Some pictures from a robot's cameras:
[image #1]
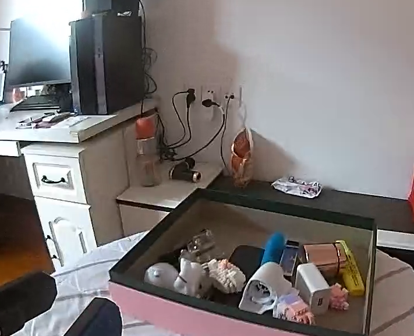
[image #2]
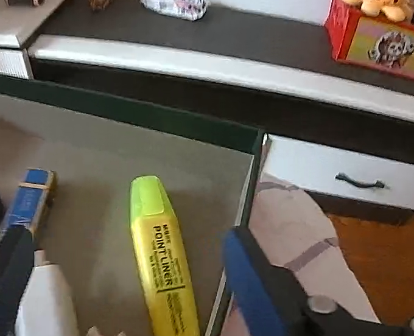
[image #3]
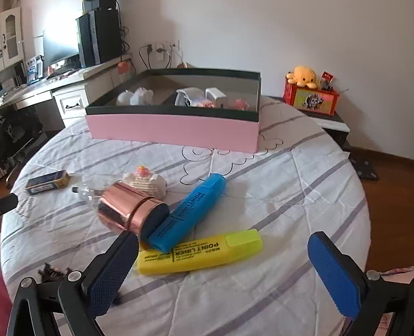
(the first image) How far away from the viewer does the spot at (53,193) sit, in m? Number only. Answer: 1.24
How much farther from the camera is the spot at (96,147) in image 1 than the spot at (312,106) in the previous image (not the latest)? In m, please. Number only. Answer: 0.28
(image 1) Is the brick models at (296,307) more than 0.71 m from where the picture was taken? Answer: no
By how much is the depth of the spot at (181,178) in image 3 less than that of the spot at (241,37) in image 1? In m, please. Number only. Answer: 1.13
